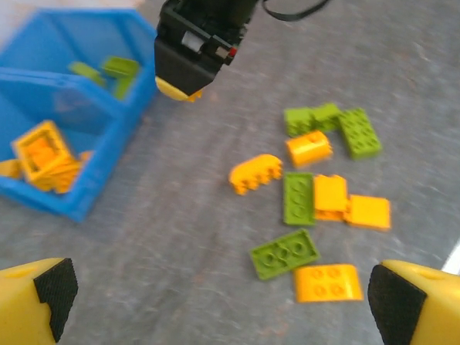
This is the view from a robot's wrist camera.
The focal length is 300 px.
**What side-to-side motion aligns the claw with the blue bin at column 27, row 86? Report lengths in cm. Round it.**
Left by 27 centimetres

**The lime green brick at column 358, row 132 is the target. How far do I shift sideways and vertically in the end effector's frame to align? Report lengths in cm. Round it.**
Right by 17 centimetres, down by 6 centimetres

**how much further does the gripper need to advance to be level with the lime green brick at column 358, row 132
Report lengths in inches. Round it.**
11 inches

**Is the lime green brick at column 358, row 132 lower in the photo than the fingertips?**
No

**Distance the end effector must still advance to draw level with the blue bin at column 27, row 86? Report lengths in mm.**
351 millimetres

